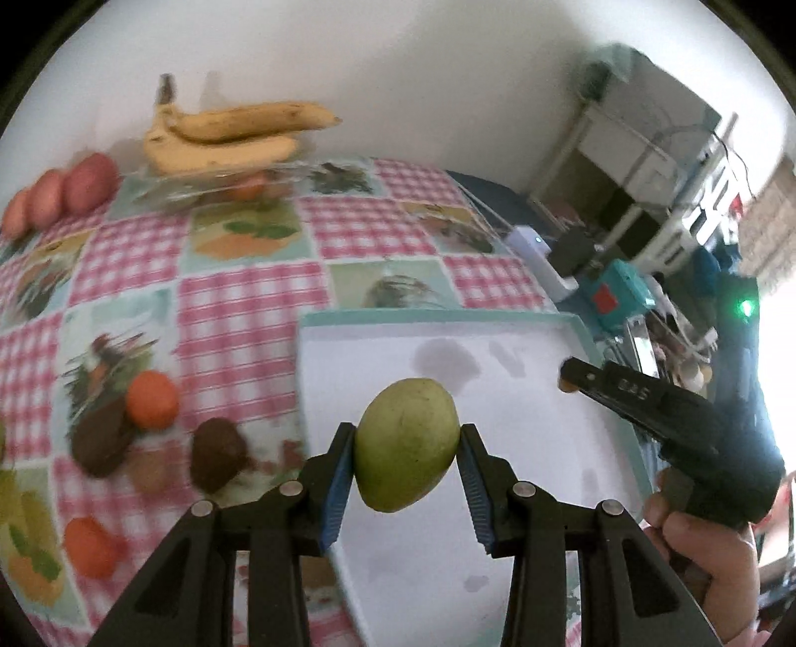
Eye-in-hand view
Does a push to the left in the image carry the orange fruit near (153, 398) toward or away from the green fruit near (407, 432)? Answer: away from
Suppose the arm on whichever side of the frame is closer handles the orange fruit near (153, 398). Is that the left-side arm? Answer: yes
